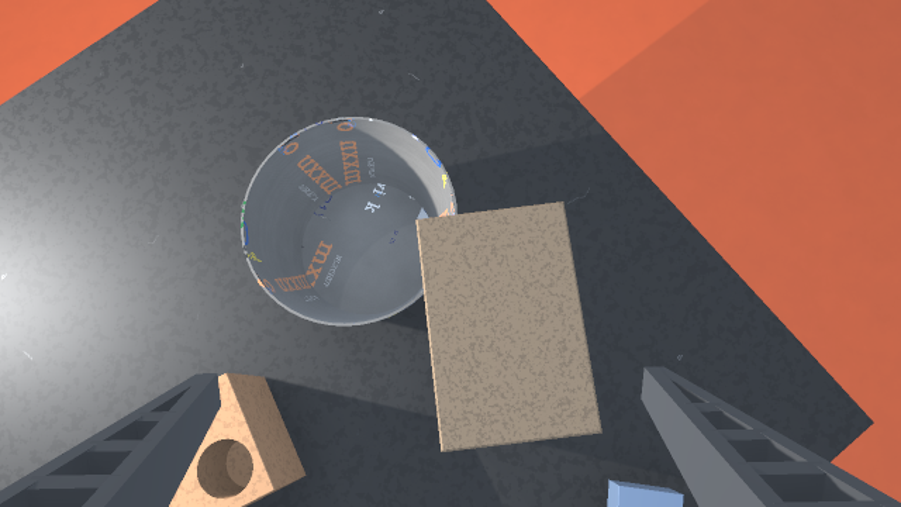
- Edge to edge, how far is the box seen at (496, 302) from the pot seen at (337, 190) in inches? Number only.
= 0.2
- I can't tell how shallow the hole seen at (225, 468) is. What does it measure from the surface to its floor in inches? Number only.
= 1.9
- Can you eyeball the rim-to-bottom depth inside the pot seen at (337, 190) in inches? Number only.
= 3.3
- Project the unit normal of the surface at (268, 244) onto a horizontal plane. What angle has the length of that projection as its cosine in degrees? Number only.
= 11
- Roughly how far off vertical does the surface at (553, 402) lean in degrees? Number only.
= 90
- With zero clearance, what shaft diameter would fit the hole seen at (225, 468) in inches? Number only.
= 1.4
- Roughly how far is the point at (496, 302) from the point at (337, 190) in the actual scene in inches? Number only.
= 11.8
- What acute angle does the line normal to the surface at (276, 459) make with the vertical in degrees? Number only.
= 90
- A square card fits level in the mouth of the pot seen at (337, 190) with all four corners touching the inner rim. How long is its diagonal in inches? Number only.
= 5.6
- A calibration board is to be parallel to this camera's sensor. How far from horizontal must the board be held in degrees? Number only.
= 13
